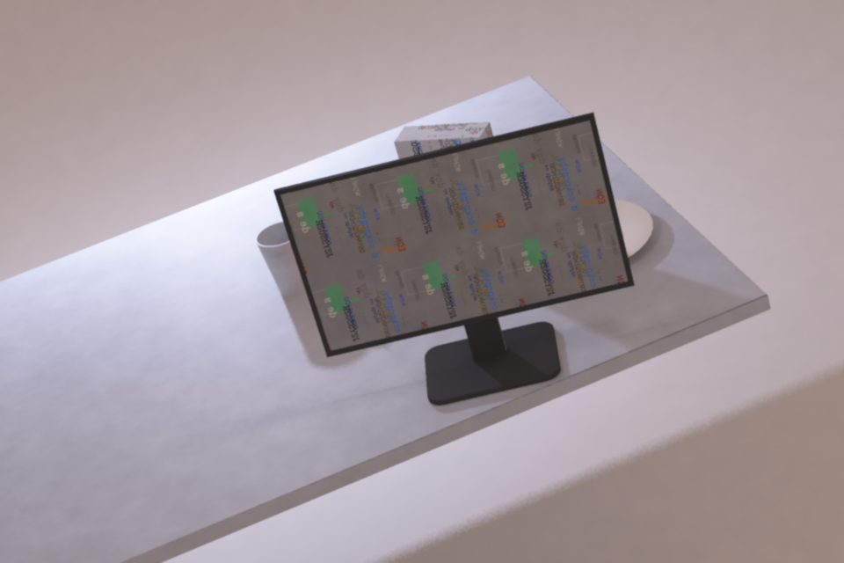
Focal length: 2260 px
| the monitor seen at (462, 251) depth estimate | 3.57 metres |
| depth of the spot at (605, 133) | 5.62 metres |
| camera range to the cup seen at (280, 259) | 3.99 metres |
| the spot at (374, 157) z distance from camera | 4.43 metres |
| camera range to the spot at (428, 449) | 3.57 metres |
